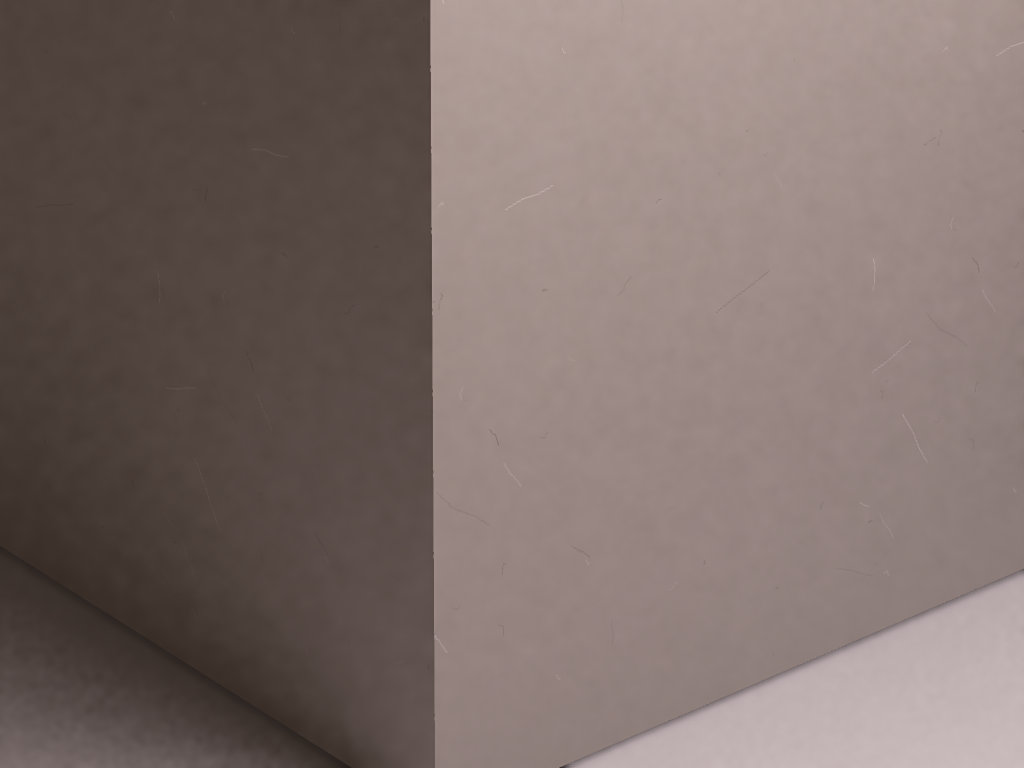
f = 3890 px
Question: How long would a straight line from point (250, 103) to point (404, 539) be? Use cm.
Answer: about 9.2 centimetres

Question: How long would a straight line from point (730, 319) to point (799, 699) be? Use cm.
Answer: about 9.2 centimetres

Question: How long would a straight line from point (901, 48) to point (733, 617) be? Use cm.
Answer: about 12.7 centimetres

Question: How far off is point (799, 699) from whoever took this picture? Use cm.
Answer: about 84.3 centimetres

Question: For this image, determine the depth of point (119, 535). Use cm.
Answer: about 86.2 centimetres

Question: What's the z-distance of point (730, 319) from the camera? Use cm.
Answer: about 80.4 centimetres

